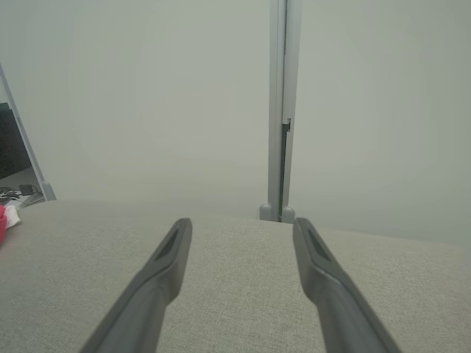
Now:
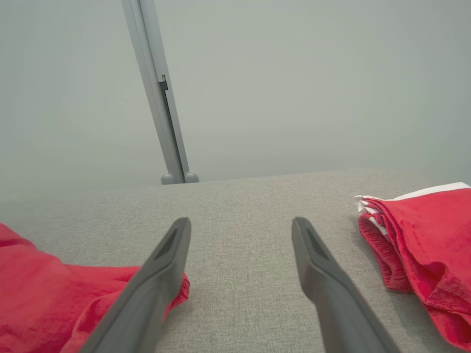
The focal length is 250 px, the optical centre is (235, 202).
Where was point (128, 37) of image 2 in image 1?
[266, 82]
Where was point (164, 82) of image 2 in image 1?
[287, 124]
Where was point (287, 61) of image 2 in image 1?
[418, 121]
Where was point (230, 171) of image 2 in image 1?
[328, 214]
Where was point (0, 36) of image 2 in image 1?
[163, 69]
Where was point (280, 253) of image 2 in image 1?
[421, 335]
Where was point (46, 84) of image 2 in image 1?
[187, 111]
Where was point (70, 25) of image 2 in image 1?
[220, 68]
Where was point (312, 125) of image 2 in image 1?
[430, 186]
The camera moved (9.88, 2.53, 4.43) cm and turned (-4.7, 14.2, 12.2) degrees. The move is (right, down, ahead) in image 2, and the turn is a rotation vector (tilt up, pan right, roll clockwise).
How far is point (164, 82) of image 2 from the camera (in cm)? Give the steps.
In image 1: (287, 124)
Lens distortion: small
With the camera's turn undone = (287, 124) rotated by (4.7, -14.2, -12.2) degrees = (205, 99)
Shift in x = 205 - 164 = 41 px
Pixels from centre = 205 - 235 = -30 px
Depth = (focal length · move right - pixels from centre · move ahead) / shift = (250 · 9.88 - (-30) · 4.43) / 41 = (2470 - (-132.9)) / 41 = 2602.9 / 41 = 63.5 cm
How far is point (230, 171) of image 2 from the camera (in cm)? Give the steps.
In image 1: (328, 214)
Lens distortion: small
With the camera's turn undone = (328, 214) rotated by (4.7, -14.2, -12.2) degrees = (261, 181)
Shift in x = 261 - 230 = 31 px
Pixels from centre = 261 - 235 = 26 px
Depth = (focal length · move right - pixels from centre · move ahead) / shift = (250 · 9.88 - 26 · 4.43) / 31 = (2470 - 115.18) / 31 = 2354.82 / 31 = 76.0 cm
